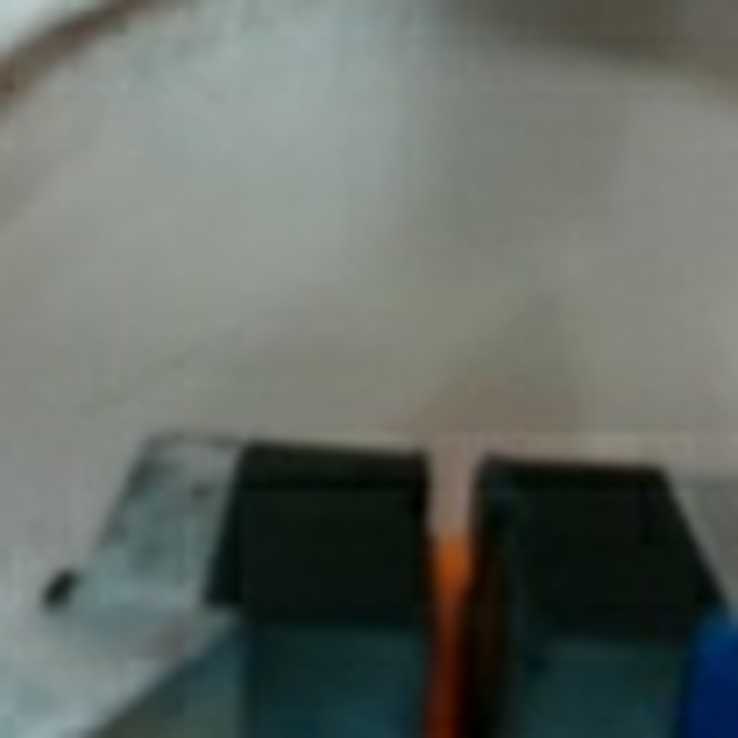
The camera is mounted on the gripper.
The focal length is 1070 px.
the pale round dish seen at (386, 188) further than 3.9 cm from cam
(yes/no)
Yes

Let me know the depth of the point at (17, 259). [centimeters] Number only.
8.0

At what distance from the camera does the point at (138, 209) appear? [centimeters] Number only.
7.9

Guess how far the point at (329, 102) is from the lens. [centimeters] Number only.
7.6

